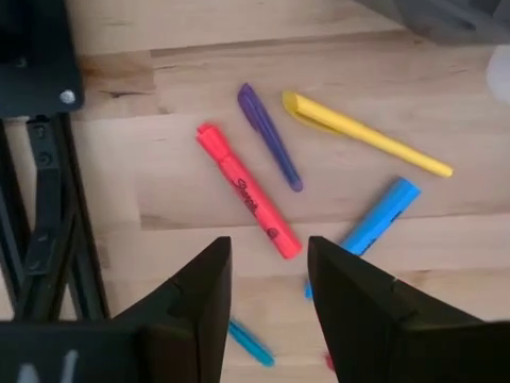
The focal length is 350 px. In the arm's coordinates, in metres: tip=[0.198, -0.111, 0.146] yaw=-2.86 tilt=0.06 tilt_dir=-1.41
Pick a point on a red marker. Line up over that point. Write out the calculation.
Red marker: at (247, 190)
Where the gripper would land: (253, 159)
Error right in the picture: about -0.004 m
Error up in the picture: about -0.023 m
Picture right, in the arm's axes = (cos(yaw), sin(yaw)) = (cos(-2.86), sin(-2.86)) = (-0.961, -0.278)
Picture up, in the arm's axes = (-sin(yaw), cos(yaw)) = (0.278, -0.961)
Move = error right * picture right + error up * picture up = -0.004 * (-0.961, -0.278) + (-0.023) * (0.278, -0.961) = (-0.003, 0.023) m
Target = tip + move = (0.198, -0.111) + (-0.003, 0.023) = (0.195, -0.088) m
Length of the move = sqrt((-0.003)^2 + 0.023^2) = 0.023 m
Lined up to begin with (within 0.02 m)? 0.023 >= 0.02, so no
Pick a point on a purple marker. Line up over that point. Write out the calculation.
Purple marker: at (268, 135)
Where the gripper would land: (253, 159)
Error right in the picture: about 0.012 m
Error up in the picture: about 0.019 m
Picture right, in the arm's axes = (cos(yaw), sin(yaw)) = (cos(-2.86), sin(-2.86)) = (-0.961, -0.278)
Picture up, in the arm's axes = (-sin(yaw), cos(yaw)) = (0.278, -0.961)
Move = error right * picture right + error up * picture up = 0.012 * (-0.961, -0.278) + 0.019 * (0.278, -0.961) = (-0.006, -0.022) m
Target = tip + move = (0.198, -0.111) + (-0.006, -0.022) = (0.192, -0.133) m
Length of the move = sqrt((-0.006)^2 + (-0.022)^2) = 0.023 m
Lined up to begin with (within 0.02 m)? 0.023 >= 0.02, so no
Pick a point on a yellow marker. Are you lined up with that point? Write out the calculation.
Yellow marker: at (364, 132)
Where the gripper would land: (253, 159)
Error right in the picture: about 0.081 m
Error up in the picture: about 0.021 m
Picture right, in the arm's axes = (cos(yaw), sin(yaw)) = (cos(-2.86), sin(-2.86)) = (-0.961, -0.278)
Picture up, in the arm's axes = (-sin(yaw), cos(yaw)) = (0.278, -0.961)
Move = error right * picture right + error up * picture up = 0.081 * (-0.961, -0.278) + 0.021 * (0.278, -0.961) = (-0.072, -0.043) m
Target = tip + move = (0.198, -0.111) + (-0.072, -0.043) = (0.126, -0.154) m
Length of the move = sqrt((-0.072)^2 + (-0.043)^2) = 0.084 m
Lined up (within 0.02 m)? 0.084 >= 0.02, so no
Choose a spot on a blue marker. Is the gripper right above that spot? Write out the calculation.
Blue marker: at (372, 221)
Where the gripper would land: (253, 159)
Error right in the picture: about 0.090 m
Error up in the picture: about -0.045 m
Picture right, in the arm's axes = (cos(yaw), sin(yaw)) = (cos(-2.86), sin(-2.86)) = (-0.961, -0.278)
Picture up, in the arm's axes = (-sin(yaw), cos(yaw)) = (0.278, -0.961)
Move = error right * picture right + error up * picture up = 0.090 * (-0.961, -0.278) + (-0.045) * (0.278, -0.961) = (-0.099, 0.018) m
Target = tip + move = (0.198, -0.111) + (-0.099, 0.018) = (0.099, -0.093) m
Length of the move = sqrt((-0.099)^2 + 0.018^2) = 0.101 m
Lined up (within 0.02 m)? 0.101 >= 0.02, so no
